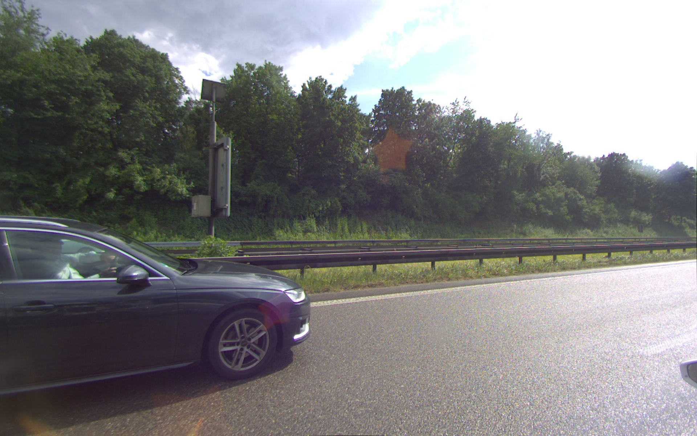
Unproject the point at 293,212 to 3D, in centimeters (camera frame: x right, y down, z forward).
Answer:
(-593, -78, 3643)

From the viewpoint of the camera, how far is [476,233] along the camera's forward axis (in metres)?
45.7

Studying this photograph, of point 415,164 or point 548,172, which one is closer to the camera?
point 415,164

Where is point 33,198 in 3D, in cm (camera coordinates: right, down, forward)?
(-2404, -159, 2707)

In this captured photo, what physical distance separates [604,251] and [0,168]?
37701 millimetres

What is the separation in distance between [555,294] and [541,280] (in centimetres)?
173

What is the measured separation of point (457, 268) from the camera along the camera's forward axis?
9894mm

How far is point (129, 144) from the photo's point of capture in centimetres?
3213

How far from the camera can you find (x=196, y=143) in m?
42.1

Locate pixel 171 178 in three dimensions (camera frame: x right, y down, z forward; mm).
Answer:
(-14967, -3401, 29765)

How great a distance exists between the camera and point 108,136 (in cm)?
3356

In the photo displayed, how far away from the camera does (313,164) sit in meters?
40.5

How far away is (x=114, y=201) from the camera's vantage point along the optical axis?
29.1 m

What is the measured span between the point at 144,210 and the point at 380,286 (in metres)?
27.5

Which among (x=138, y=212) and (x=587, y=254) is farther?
(x=138, y=212)

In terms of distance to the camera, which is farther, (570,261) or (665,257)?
(665,257)

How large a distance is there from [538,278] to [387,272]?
13.6ft

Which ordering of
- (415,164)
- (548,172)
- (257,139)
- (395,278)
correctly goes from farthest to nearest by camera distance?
(548,172) → (415,164) → (257,139) → (395,278)

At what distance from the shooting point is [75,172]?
1119 inches

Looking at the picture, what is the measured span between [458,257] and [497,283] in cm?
328

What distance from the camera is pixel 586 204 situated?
6557cm

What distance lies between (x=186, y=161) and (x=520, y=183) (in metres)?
54.7

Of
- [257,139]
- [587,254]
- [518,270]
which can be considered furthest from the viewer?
[257,139]
